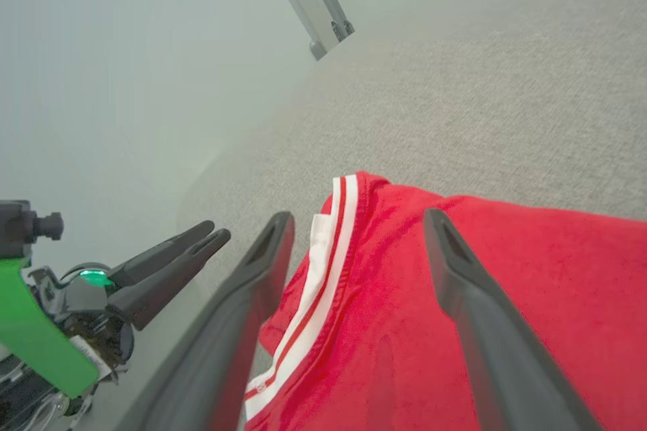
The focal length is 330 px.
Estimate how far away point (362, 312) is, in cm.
17.6
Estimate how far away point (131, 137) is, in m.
0.805
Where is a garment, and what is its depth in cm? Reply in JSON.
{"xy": [366, 357], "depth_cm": 16.0}
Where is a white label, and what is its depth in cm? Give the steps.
Position in the image: (79, 342)
Opposite edges: (76, 335), (105, 375)
Span in the image = sqrt((105 - 76)^2 + (375 - 335)^2) = 49 px
Actual span ≈ 2.8 cm
Distance from the camera = focal length * actual span / span in the image = 330 * 2.8 / 49 = 18.9 cm
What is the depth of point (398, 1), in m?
0.873
